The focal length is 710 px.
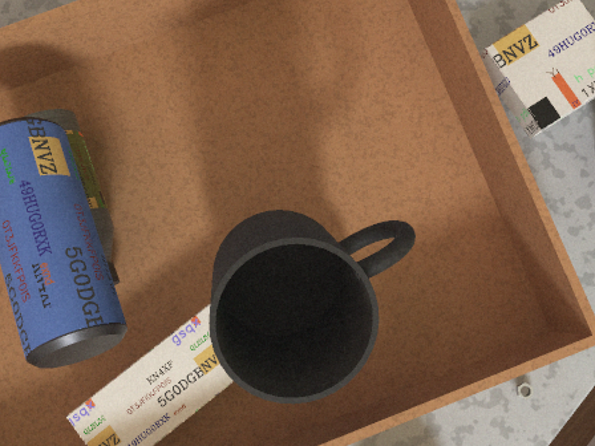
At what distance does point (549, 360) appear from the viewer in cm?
39.5

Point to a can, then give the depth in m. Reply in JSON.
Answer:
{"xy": [47, 243], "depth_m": 0.373}

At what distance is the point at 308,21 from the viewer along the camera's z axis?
49.8 cm

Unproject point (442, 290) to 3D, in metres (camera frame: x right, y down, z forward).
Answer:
(0.097, 0.045, 0.473)

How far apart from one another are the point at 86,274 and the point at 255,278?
100 mm

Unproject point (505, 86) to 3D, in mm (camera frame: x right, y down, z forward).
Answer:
(141, -92, 474)

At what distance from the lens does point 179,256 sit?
480 mm

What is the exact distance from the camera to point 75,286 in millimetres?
368

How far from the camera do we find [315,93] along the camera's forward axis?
492 millimetres

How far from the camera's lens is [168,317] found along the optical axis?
47.5 cm

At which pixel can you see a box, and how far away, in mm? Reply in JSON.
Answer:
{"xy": [553, 65], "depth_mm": 466}

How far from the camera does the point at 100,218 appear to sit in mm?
450

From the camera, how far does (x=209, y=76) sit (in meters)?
0.495

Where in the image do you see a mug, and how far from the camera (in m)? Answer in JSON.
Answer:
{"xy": [298, 303], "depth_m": 0.432}

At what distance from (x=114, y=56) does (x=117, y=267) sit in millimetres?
149
